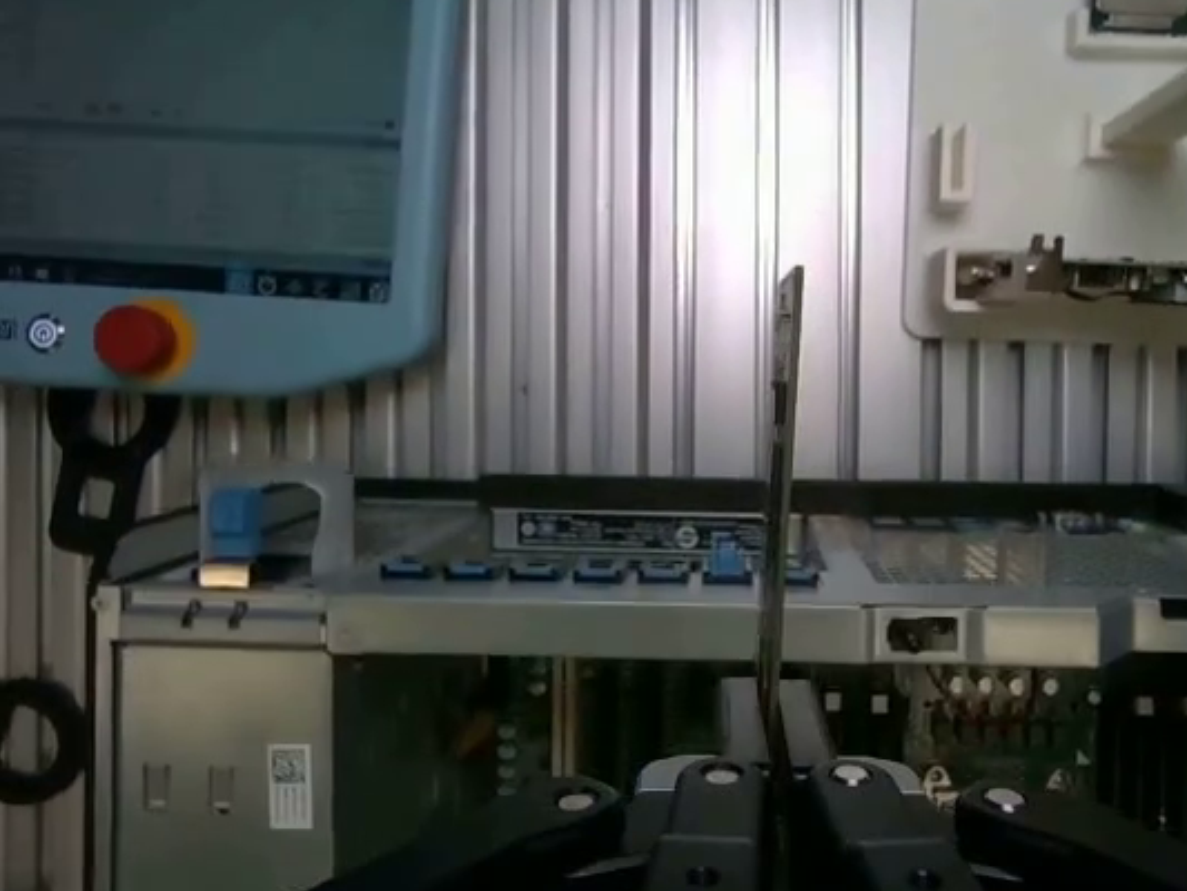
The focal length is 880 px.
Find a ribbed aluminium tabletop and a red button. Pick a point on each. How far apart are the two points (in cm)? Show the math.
Ribbed aluminium tabletop: pixel (658, 170), depth ≈ 42.1 cm
Red button: pixel (136, 341), depth ≈ 37.7 cm
Difference across the image ≈ 23.9 cm
Depth difference = 42.1 − 37.7 = 4.4 cm
Straight-line distance = √(difference across the image² + depth difference²) = √(23.9² + 4.4²) = 24.3 cm
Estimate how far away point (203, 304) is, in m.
0.394
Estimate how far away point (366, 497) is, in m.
0.423
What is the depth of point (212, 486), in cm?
28.0
